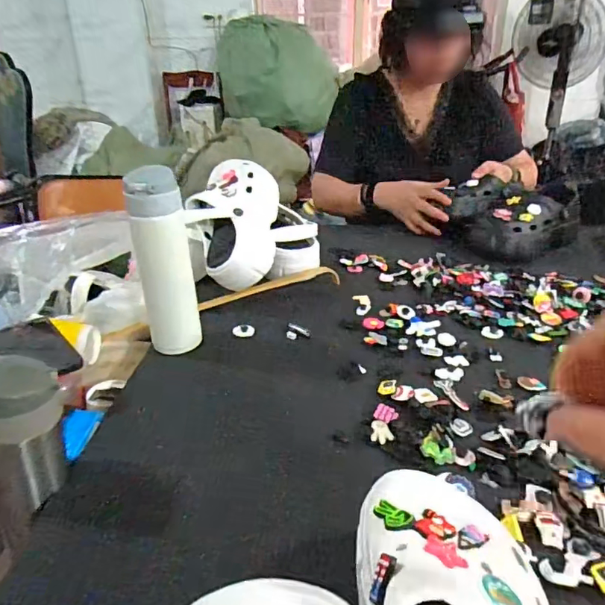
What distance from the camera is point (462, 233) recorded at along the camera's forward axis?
965mm

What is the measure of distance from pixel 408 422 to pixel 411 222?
1.949 ft

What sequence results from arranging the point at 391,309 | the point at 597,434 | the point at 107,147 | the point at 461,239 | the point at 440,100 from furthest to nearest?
the point at 107,147, the point at 440,100, the point at 461,239, the point at 391,309, the point at 597,434

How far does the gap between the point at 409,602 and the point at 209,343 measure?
45.3cm

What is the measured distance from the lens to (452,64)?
3.343 feet

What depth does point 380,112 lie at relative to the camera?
1.152 meters

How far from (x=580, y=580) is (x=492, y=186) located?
2.533ft

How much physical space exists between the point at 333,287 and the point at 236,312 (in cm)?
16.1

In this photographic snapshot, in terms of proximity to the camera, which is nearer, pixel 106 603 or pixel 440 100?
pixel 106 603

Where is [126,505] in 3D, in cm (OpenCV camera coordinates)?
(-17.8, 20.5, 49.8)

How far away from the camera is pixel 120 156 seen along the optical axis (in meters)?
1.974

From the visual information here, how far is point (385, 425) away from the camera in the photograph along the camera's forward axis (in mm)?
497

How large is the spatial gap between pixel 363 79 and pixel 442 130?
0.733 feet

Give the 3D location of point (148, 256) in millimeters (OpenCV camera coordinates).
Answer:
(-182, -54, 578)

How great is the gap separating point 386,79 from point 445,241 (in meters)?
0.422

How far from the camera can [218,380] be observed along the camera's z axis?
622mm

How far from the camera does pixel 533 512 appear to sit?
1.338ft

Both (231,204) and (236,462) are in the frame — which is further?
(231,204)

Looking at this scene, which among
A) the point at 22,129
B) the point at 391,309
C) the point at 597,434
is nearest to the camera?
the point at 597,434

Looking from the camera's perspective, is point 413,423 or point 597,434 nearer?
point 597,434

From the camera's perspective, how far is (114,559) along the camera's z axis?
19.08 inches

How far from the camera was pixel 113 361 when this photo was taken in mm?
691

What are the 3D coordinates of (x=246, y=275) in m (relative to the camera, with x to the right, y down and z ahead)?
(-0.079, -0.038, 0.693)
